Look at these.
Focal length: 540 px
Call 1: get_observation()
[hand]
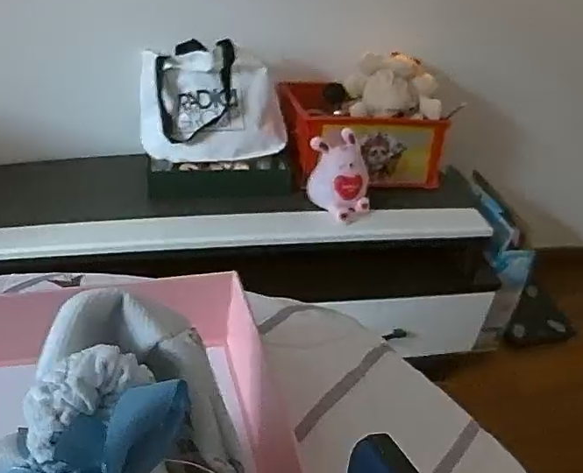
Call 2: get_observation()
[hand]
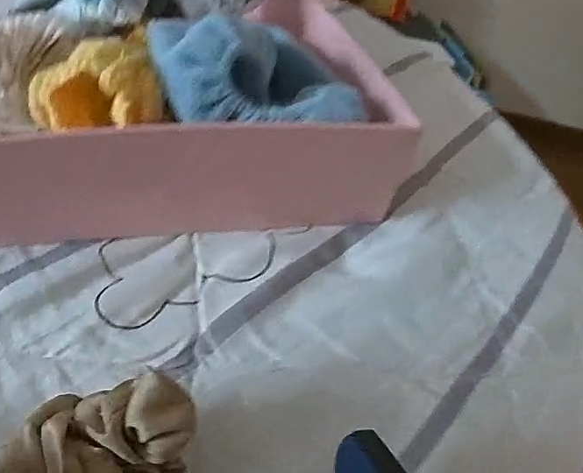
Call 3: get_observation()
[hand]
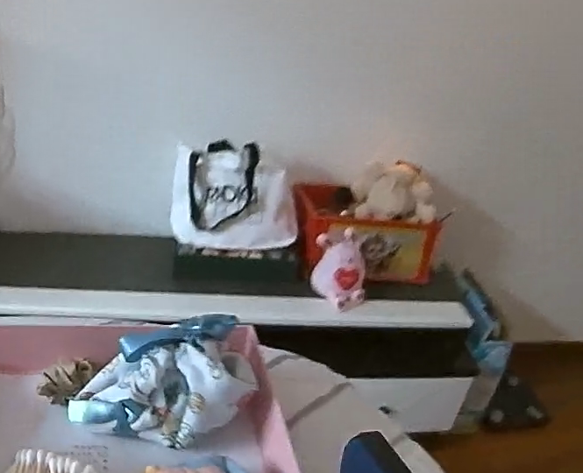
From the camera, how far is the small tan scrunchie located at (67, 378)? 34 cm.
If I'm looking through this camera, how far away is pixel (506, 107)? 141 cm.
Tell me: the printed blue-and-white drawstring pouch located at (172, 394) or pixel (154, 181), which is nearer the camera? The printed blue-and-white drawstring pouch located at (172, 394).
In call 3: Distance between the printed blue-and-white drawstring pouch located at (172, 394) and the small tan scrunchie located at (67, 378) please 8 cm.
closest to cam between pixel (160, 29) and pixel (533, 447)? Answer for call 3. Pixel (160, 29).
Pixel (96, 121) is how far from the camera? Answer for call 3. 120 cm.
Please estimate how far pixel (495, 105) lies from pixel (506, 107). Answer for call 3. 4 cm.
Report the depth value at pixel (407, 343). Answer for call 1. 116 cm.
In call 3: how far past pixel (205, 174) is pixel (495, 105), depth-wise 19 cm.
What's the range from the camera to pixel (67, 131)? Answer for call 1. 110 cm.
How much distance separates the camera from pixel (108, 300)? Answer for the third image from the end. 16 cm.
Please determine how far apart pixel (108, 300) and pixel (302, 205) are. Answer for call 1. 89 cm.
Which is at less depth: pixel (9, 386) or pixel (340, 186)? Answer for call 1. Pixel (9, 386).
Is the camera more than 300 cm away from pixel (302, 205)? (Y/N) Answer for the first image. N.
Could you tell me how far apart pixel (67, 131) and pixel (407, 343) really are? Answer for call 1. 88 cm.
